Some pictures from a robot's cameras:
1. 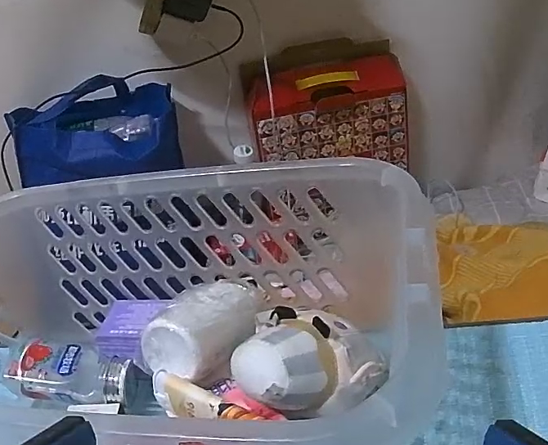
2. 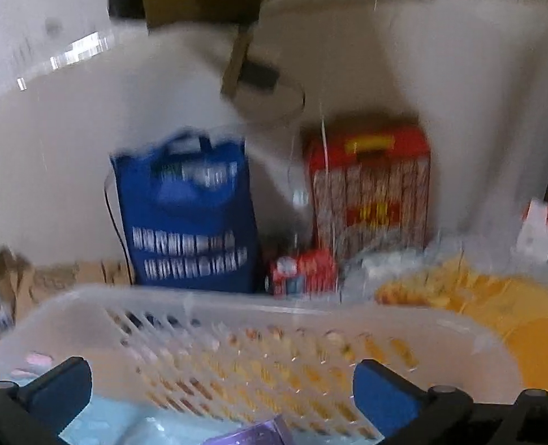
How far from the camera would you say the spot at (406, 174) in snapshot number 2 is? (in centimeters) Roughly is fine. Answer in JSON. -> {"answer_cm": 86}
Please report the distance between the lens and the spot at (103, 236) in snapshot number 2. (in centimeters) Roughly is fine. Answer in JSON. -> {"answer_cm": 90}
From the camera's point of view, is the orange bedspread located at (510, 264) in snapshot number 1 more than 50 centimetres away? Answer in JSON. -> {"answer": true}
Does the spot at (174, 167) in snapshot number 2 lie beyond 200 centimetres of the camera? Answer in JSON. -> {"answer": false}
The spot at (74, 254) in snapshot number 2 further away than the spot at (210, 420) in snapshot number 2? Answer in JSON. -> {"answer": true}
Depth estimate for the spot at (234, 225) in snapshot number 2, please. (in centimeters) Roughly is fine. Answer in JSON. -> {"answer_cm": 76}
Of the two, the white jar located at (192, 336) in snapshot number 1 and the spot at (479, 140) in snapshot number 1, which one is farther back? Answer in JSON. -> {"answer": "spot at (479, 140) in snapshot number 1"}
